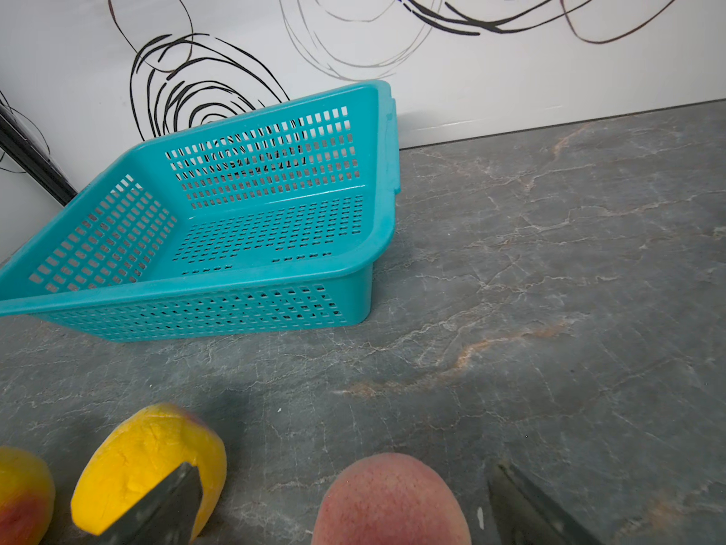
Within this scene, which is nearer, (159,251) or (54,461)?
(54,461)

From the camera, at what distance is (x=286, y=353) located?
0.261 meters

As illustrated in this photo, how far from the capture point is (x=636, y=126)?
0.352 m

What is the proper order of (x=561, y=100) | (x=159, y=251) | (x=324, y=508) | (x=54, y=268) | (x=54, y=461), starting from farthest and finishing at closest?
(x=561, y=100) > (x=159, y=251) > (x=54, y=268) > (x=54, y=461) > (x=324, y=508)

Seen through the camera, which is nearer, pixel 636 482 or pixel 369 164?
pixel 636 482

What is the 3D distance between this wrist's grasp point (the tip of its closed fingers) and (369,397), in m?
0.133

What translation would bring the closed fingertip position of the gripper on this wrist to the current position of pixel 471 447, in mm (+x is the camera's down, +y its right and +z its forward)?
(50, 67, 97)

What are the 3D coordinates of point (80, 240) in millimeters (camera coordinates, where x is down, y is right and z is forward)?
(-31, -297, 302)

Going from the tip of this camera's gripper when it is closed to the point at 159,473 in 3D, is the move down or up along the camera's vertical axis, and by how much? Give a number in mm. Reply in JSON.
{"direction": "down", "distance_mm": 49}

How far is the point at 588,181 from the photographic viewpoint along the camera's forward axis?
12.38 inches

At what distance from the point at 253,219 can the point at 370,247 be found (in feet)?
0.919

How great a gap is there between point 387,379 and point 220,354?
6.22 inches

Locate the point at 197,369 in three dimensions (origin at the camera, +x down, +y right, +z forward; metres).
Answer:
(0.083, -0.153, 0.271)

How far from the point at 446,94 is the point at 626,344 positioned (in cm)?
34.7

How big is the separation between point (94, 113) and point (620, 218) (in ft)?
2.583

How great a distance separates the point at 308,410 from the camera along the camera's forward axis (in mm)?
226

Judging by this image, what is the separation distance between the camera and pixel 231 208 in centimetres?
41.6

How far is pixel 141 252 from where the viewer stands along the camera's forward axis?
0.359 metres

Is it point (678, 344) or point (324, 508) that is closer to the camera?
point (324, 508)

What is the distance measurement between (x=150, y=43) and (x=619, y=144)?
24.61 inches

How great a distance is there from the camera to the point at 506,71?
39.4 centimetres

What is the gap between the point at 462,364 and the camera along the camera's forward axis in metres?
0.226

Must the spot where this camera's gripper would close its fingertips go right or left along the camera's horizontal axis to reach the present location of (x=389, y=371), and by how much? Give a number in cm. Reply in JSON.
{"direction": "right", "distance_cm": 2.0}

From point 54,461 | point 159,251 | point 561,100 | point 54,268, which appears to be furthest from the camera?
point 561,100

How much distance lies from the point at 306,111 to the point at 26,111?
0.623 m

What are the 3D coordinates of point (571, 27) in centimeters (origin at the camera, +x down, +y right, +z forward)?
(-25.9, 23.6, 35.9)

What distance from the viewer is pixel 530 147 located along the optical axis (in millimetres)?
372
